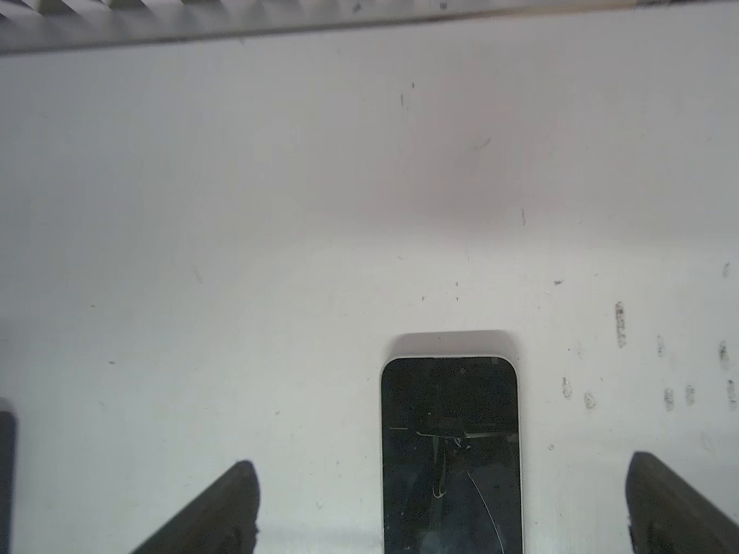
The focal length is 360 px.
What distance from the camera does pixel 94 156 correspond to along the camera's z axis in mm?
249

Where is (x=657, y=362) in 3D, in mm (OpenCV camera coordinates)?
(146, 40, 162)

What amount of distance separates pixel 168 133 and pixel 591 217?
0.248 metres

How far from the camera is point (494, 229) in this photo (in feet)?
0.615

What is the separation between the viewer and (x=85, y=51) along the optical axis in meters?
0.260

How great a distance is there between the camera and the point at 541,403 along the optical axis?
6.88 inches

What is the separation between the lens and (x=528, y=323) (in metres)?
0.179

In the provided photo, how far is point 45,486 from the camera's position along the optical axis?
23.6cm

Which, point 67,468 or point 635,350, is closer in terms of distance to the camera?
point 635,350

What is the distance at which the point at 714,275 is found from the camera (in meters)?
0.159

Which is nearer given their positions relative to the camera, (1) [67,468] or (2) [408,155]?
(2) [408,155]

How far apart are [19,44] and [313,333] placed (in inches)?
10.43

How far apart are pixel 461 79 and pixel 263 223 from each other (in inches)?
5.39

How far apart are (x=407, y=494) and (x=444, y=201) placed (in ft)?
0.478

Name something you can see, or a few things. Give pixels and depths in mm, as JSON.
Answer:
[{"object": "phone", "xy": [450, 470], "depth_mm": 180}]

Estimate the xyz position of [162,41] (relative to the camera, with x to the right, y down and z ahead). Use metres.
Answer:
(-0.126, -0.138, 0.254)

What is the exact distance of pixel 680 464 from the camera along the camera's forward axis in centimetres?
15.6
